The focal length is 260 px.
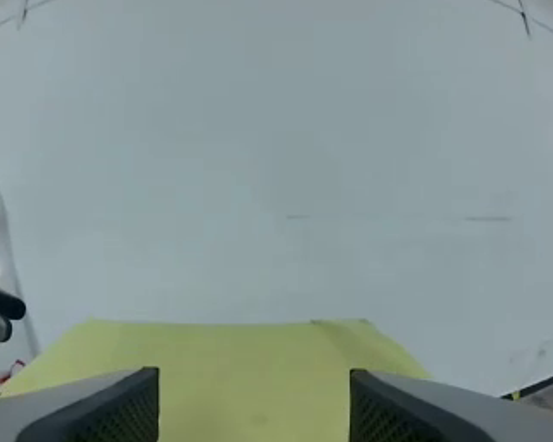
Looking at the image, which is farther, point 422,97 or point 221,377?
point 422,97

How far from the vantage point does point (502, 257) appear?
0.934 meters

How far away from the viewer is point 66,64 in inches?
31.12

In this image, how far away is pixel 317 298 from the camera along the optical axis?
2.966 ft

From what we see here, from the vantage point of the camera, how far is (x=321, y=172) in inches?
34.60

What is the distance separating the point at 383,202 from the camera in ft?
2.936

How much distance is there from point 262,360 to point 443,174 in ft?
2.945

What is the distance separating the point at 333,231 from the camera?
0.893m

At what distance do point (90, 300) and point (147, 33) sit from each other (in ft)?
3.498

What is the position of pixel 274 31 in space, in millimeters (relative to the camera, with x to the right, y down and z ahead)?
(2, -681, 833)

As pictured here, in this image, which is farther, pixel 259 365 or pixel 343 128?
pixel 343 128

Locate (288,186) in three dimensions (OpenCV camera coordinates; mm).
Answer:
(41, -117, 877)

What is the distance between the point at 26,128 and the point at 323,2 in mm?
1290

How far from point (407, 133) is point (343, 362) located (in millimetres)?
793

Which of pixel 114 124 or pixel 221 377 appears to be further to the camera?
pixel 114 124

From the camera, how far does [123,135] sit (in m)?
0.833

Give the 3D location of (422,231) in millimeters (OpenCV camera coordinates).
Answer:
(545, 33, 908)

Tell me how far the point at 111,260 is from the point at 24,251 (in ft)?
1.540

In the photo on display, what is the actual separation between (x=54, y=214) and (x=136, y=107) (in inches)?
21.32

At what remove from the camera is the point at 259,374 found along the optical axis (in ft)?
1.659

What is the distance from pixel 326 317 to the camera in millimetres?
907
